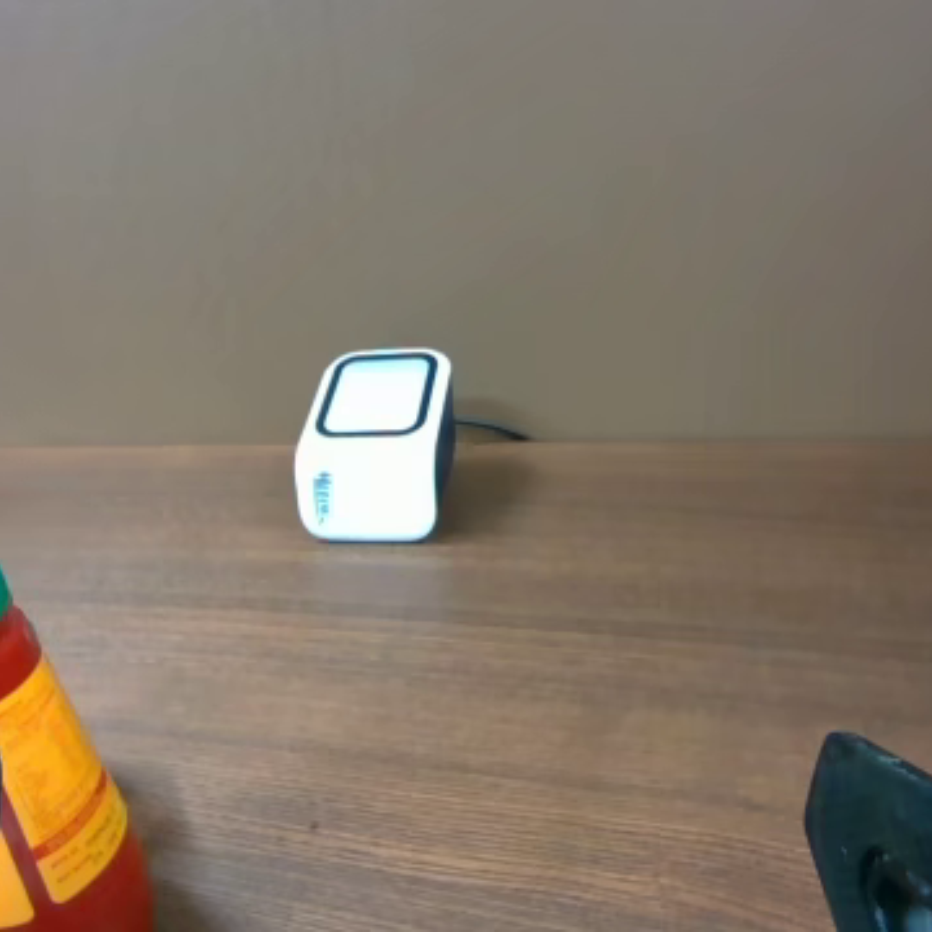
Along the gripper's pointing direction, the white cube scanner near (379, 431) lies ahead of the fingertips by 41.0 centimetres.
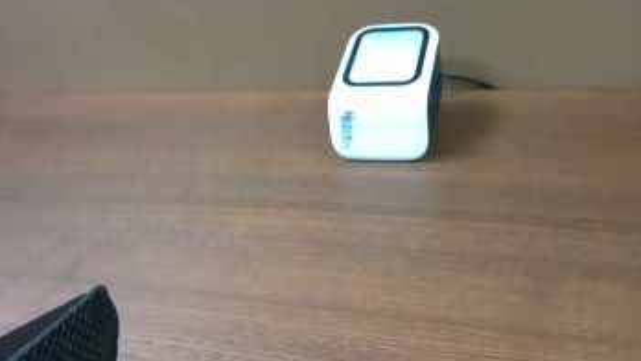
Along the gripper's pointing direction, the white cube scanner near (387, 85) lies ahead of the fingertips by 40.5 centimetres.
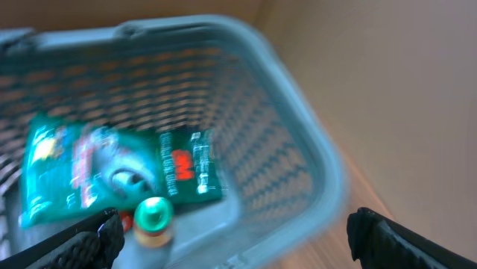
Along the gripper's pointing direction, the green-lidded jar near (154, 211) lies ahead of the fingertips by 17.6 centimetres.
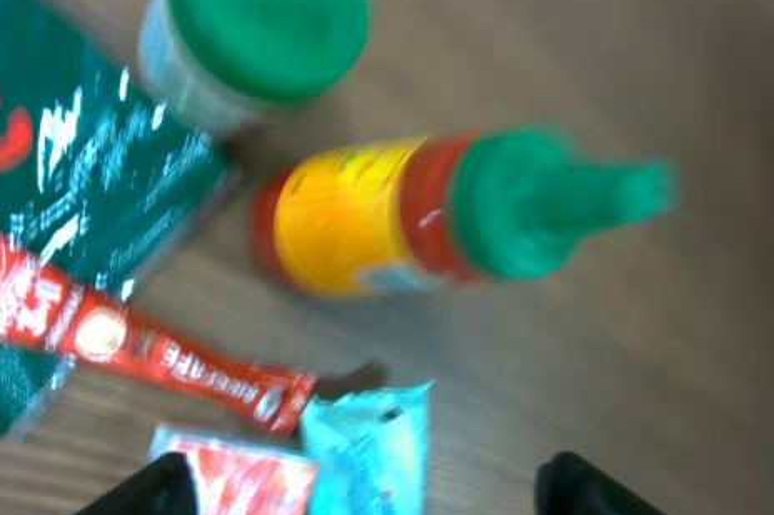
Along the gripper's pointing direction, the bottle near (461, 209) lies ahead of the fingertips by 7.0 centimetres.
